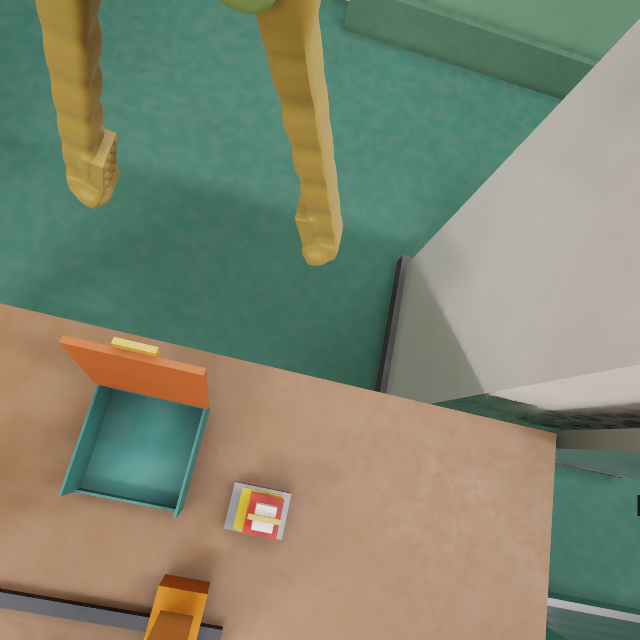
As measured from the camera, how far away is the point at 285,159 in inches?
63.14

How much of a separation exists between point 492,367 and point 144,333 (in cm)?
102.0

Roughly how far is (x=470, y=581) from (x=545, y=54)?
186.9 cm

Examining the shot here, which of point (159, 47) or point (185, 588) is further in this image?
point (159, 47)

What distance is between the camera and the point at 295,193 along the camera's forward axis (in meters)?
1.576

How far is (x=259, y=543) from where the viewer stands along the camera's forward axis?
2.044ft

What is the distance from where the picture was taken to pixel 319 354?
144.5 cm

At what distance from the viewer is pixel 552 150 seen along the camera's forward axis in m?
0.771

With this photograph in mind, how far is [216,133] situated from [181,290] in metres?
0.590

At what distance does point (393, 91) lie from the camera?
1759mm

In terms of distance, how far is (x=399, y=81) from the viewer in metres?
1.777

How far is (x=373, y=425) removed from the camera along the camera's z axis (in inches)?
27.19

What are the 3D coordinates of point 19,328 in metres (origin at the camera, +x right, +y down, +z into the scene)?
(-0.428, 0.012, 0.642)

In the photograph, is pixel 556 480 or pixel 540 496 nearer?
pixel 540 496

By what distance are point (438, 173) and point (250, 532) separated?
1.492 metres

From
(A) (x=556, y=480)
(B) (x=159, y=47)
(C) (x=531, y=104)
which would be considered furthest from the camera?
(C) (x=531, y=104)

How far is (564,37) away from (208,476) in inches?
77.09

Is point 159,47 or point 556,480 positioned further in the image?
point 159,47

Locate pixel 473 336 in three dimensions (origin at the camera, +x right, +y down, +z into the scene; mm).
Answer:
(305, 33, 894)

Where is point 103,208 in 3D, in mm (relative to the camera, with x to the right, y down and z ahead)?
(-697, -359, 1448)

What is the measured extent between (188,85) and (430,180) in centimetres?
94.3

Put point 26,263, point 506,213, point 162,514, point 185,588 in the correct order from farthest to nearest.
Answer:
point 26,263, point 506,213, point 162,514, point 185,588

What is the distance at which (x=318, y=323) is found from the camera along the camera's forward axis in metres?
1.470
